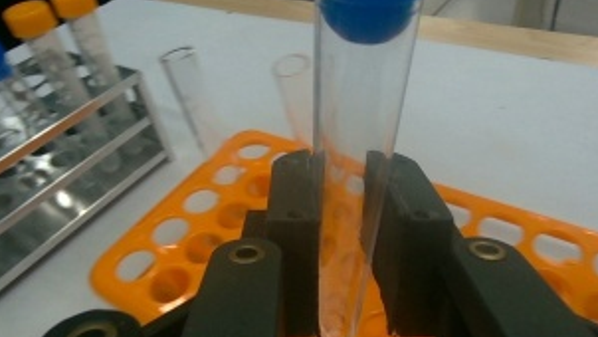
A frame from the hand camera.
If a vertical line swept across the image from right to left, which would it hit last: the tube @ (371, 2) or the orange cap @ (28, 16)?
A. the tube
B. the orange cap

B

A rope from the camera is just long enough to reach the orange cap @ (28, 16). Would it reach the tube too?
A. yes
B. no

A

If this photo were rotated 180 degrees, would the orange cap @ (28, 16) end up left of centre?
A. yes
B. no

B

